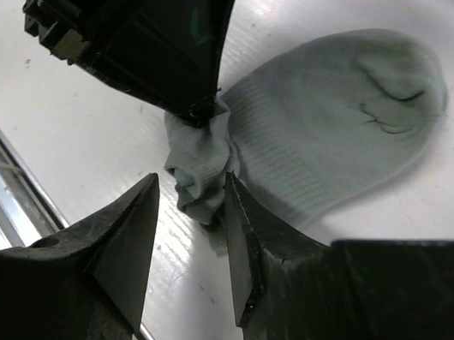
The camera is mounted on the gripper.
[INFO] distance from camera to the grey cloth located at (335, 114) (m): 0.162
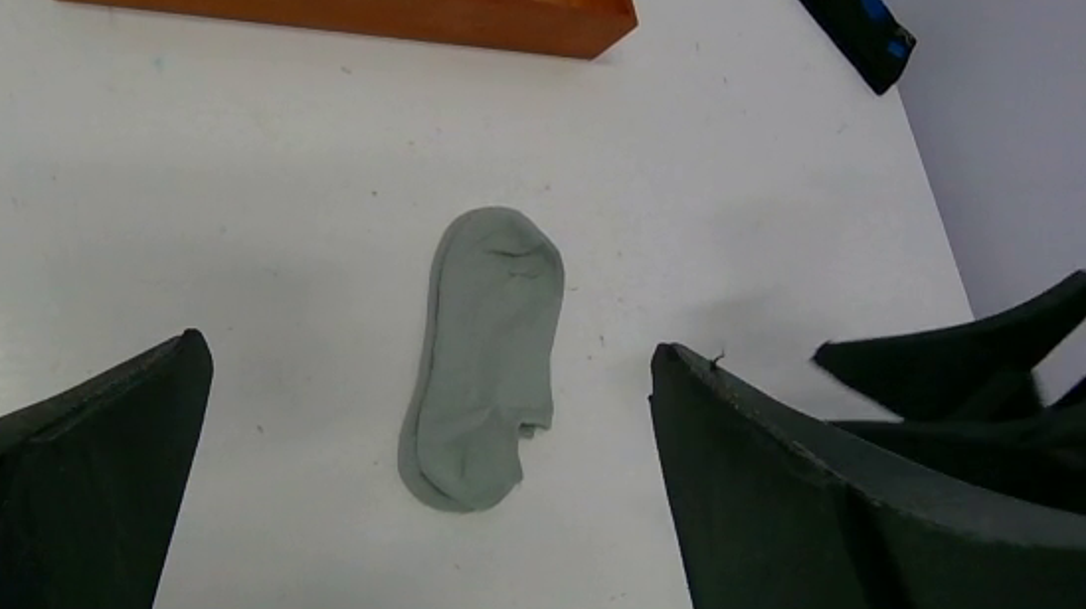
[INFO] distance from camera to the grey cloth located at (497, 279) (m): 0.456
